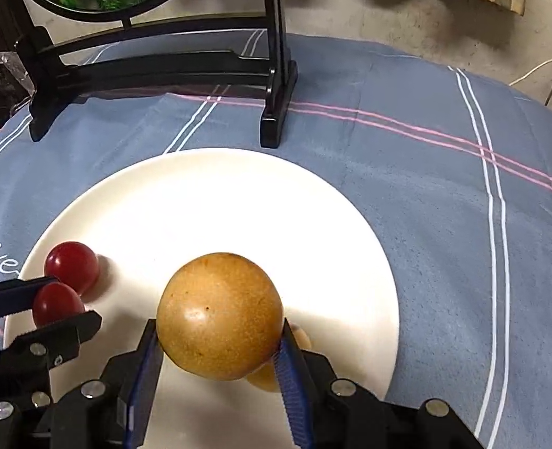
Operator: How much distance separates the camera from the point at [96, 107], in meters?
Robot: Approximately 0.367 meters
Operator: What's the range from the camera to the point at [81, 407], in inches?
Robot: Approximately 2.3 inches
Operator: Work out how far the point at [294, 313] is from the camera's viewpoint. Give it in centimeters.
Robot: Approximately 19.1 centimeters
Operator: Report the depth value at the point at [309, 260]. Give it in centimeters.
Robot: Approximately 21.1 centimeters
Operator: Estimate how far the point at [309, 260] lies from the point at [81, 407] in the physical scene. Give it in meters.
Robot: Approximately 0.169 meters
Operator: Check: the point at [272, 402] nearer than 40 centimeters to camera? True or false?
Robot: True
